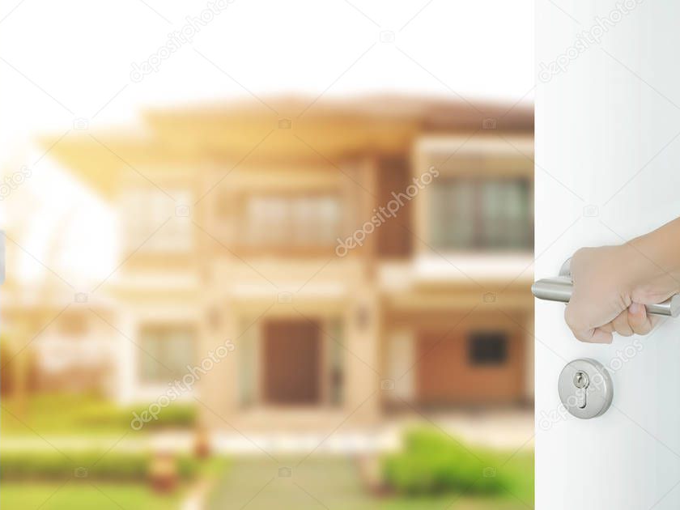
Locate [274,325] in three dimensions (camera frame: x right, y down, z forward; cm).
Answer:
(-94, 101, 965)

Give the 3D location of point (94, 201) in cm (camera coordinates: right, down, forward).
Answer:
(-347, -75, 956)

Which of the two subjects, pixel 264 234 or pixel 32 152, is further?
pixel 32 152

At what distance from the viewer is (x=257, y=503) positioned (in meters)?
9.29

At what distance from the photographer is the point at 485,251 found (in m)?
9.26

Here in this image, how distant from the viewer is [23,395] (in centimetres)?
1015

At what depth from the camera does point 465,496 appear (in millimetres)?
8704

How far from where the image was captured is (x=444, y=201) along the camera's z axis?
9087mm

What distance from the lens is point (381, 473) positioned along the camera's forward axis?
885 centimetres

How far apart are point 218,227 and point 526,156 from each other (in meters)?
4.16

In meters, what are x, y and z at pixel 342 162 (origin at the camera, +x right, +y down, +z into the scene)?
(0.04, -1.27, 9.28)

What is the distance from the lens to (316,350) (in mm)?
9463

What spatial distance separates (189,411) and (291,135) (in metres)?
4.51

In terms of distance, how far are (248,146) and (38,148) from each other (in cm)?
346

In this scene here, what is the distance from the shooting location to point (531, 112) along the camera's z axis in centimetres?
979

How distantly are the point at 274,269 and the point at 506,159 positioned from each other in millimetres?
3419

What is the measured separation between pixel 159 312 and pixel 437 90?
5.03 meters

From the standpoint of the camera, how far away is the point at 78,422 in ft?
31.4

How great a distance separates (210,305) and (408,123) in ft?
11.6
